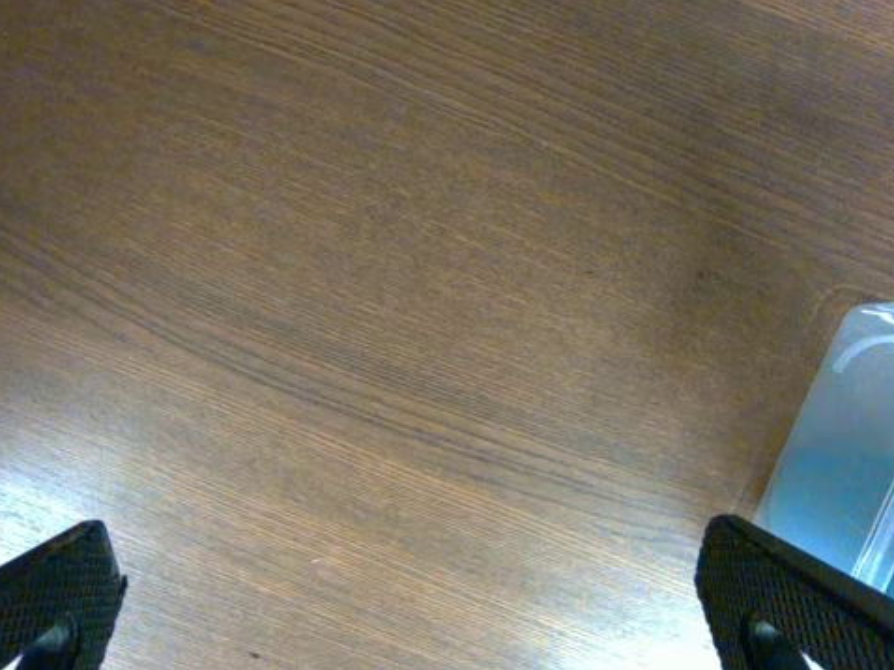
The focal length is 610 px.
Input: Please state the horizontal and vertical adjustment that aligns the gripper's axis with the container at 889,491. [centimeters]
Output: right by 16.8 cm; down by 7.0 cm
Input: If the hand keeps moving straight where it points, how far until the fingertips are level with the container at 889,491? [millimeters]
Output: 95 mm
